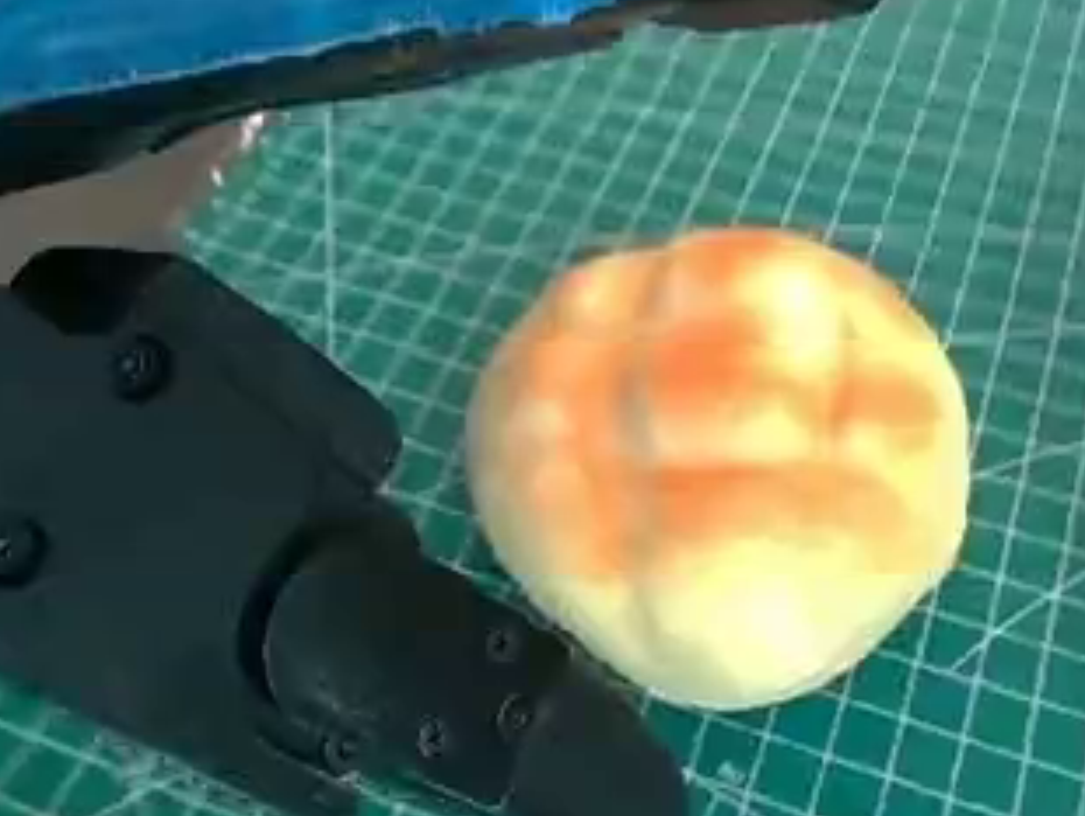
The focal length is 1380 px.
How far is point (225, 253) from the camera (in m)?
0.280
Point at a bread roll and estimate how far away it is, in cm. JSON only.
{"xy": [715, 446], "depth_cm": 19.5}
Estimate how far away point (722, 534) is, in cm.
19.3
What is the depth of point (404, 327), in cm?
26.9
